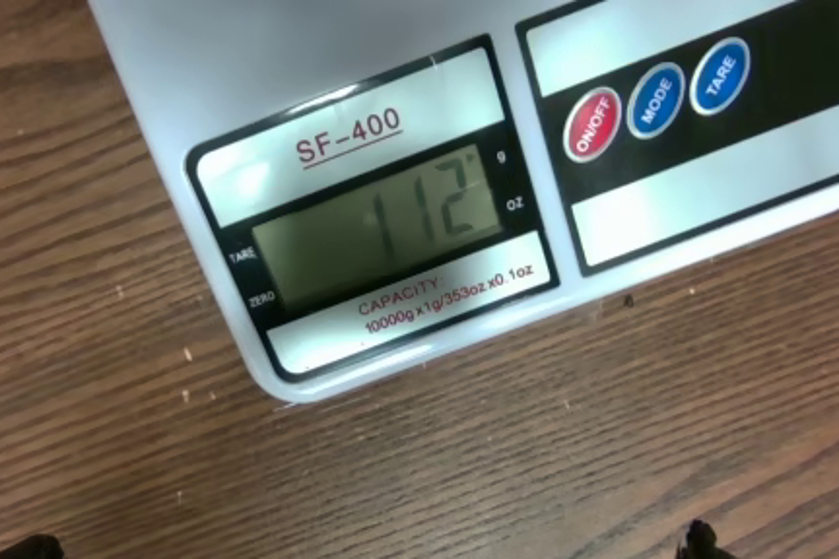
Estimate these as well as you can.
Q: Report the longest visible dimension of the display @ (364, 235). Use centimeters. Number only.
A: 5.1
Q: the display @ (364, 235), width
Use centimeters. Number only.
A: 2.0
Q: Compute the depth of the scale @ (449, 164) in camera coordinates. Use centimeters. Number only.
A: 13.5
